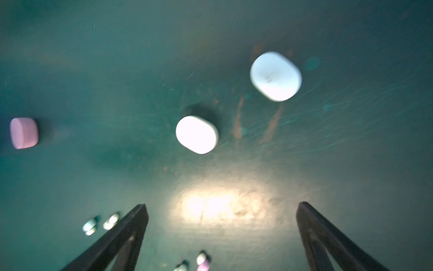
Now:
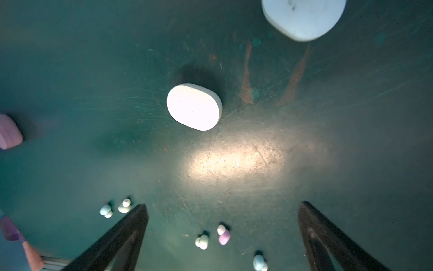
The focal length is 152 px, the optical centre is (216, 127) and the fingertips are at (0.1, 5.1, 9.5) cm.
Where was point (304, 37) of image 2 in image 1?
[275, 99]
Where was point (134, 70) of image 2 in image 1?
[156, 101]
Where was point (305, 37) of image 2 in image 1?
[277, 99]
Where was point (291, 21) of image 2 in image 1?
[267, 87]
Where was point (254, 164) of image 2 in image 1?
[238, 192]
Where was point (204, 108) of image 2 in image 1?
[204, 136]
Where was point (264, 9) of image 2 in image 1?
[252, 77]
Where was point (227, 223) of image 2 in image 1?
[208, 252]
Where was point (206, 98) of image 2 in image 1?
[207, 129]
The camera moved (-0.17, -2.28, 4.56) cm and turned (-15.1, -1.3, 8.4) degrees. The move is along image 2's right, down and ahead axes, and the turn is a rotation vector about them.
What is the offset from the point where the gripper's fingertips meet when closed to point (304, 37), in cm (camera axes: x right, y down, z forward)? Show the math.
In image 1: (275, 99)
Lens distortion: small
Without the rotation = (275, 99) rotated by (15.1, 1.3, -8.4) degrees = (277, 44)
Shift in x = 277 - 304 = -27 px
Pixels from centre = 277 - 216 = 61 px
Depth = (focal length * move right - pixels from centre * move ahead) / shift = (152 * (-0.17) - 61 * 4.56) / (-27) = (-25.84 - 278.16) / (-27) = -304 / (-27) = 11.3 cm
Right of the camera ≈ 6.5 cm
Down from the camera ≈ -6.2 cm
Offset = (right, down, depth) - fingertips = (6.5, -6.2, 11.3) - (0.1, 5.1, 9.5) = (6.4, -11.3, 1.8) cm
Would the fingertips close on that exact spot? no
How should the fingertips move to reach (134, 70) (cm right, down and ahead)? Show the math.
In image 1: (156, 101)
Lens distortion: small, but non-square pixels can throw off triangulation
Depth by eye ≈ 18.8 cm
Right of the camera ≈ -10.2 cm
Down from the camera ≈ -6.5 cm
Offset = (right, down, depth) - fingertips = (-10.2, -6.5, 18.8) - (0.1, 5.1, 9.5) = (-10.3, -11.6, 9.3) cm
Would the fingertips close on that exact spot? no
